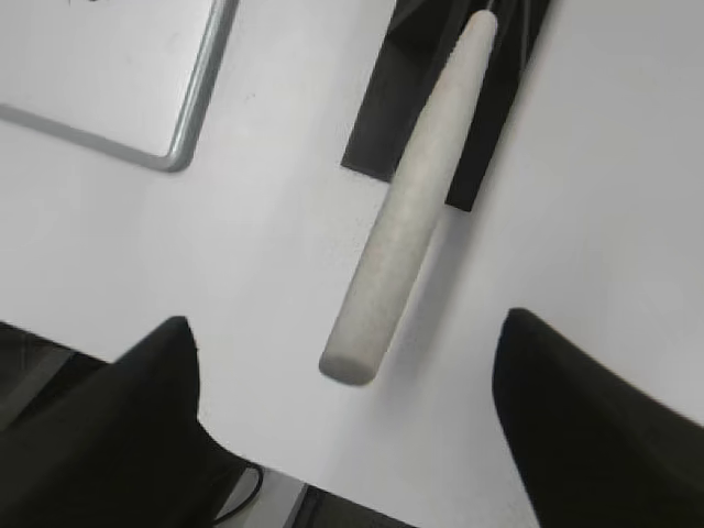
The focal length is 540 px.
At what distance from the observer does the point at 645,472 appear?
0.216 ft

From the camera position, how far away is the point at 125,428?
8.5cm

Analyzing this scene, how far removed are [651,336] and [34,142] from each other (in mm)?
384

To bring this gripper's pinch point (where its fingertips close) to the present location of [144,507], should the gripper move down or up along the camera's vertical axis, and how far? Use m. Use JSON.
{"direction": "down", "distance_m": 0.019}

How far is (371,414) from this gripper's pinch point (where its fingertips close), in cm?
22.3

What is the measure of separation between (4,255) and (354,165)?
22.3 cm

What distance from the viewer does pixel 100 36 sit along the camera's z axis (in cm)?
31.8

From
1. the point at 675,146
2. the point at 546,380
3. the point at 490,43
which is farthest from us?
the point at 675,146

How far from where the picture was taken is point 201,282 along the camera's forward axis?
1.082 feet

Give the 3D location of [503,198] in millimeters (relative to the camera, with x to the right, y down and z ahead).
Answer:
(87, -27, 317)

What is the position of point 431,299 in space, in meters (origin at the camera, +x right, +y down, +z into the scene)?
(0.046, 0.034, 0.323)

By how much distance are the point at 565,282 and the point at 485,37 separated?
186 millimetres

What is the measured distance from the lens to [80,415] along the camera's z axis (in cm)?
7.9

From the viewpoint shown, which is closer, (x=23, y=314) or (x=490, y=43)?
(x=490, y=43)

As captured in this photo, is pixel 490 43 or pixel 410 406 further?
pixel 410 406

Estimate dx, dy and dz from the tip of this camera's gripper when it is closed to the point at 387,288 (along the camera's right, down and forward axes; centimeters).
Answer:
(1.2, -1.1, 5.0)

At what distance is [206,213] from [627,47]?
26.1 centimetres

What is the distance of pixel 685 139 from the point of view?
0.308 m

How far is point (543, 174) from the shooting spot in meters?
0.314

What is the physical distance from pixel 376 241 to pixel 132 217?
21.3cm

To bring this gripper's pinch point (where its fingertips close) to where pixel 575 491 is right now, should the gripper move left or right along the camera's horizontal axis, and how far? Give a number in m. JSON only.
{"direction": "right", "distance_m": 0.036}

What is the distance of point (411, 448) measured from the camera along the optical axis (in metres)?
0.329

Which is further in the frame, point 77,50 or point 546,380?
point 77,50

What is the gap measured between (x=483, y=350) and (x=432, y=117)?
0.190 meters

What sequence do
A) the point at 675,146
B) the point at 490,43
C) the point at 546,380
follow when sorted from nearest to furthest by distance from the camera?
the point at 546,380
the point at 490,43
the point at 675,146

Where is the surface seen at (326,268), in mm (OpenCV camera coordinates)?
(-17, 15, 325)

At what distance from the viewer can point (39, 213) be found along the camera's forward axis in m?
0.332
